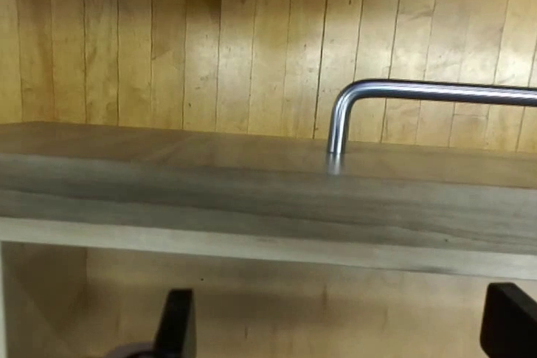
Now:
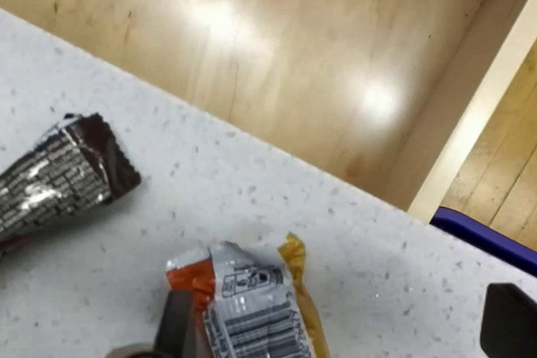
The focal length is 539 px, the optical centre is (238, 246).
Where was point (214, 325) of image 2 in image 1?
out of view
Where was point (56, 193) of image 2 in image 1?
out of view
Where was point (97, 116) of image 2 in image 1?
out of view
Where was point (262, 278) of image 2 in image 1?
out of view
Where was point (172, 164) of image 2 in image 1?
out of view
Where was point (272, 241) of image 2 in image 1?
out of view
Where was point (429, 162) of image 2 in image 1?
out of view
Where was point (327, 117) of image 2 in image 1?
out of view
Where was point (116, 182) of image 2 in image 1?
out of view
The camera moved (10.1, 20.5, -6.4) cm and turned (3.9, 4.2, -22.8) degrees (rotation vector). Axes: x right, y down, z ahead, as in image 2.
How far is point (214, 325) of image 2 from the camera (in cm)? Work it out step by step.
Match in image 1: out of view, so can't triangulate
Depth ≈ 18.8 cm
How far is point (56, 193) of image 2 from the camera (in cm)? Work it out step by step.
Match in image 1: out of view, so can't triangulate
Depth ≈ 17.9 cm
